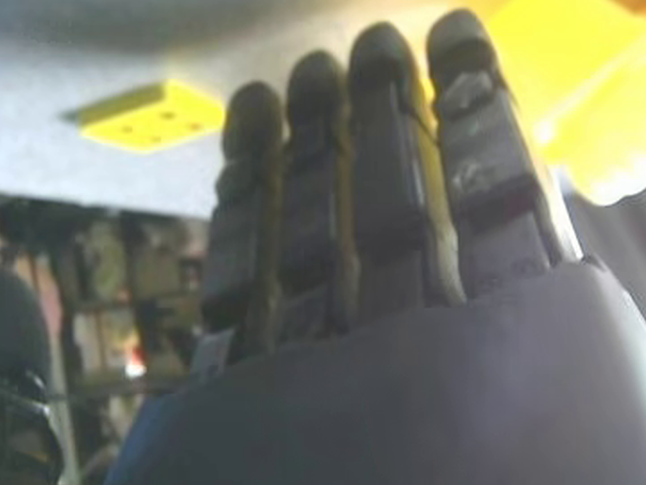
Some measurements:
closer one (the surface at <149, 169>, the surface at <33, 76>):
the surface at <33, 76>
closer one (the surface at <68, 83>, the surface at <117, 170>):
the surface at <68, 83>
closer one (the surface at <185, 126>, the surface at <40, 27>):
the surface at <40, 27>
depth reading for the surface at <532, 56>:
0.173 metres
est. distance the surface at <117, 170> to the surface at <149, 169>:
0.017 metres
